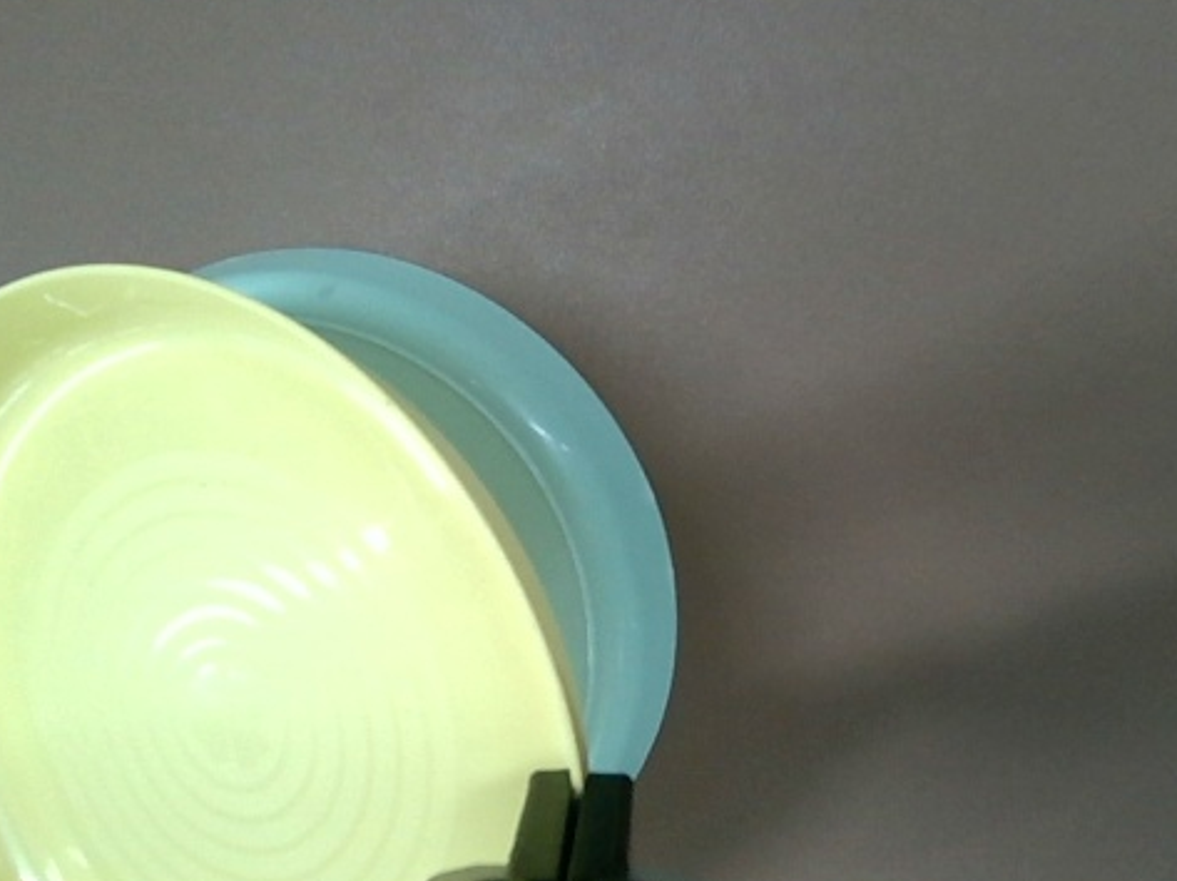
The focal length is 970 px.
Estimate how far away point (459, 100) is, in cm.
22.8
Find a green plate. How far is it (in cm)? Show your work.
Location: (595, 506)
Endpoints: (332, 249), (670, 680)
Apparent span = sqrt((670 - 332)^2 + (680 - 249)^2) = 548 px
True span ≈ 13.4 cm
Distance = focal length * true span / apparent span = 970 * 13.4 / 548 = 23.7 cm
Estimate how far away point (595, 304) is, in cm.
23.0
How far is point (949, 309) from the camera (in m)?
0.21
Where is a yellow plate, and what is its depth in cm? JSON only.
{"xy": [197, 655], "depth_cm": 18.7}
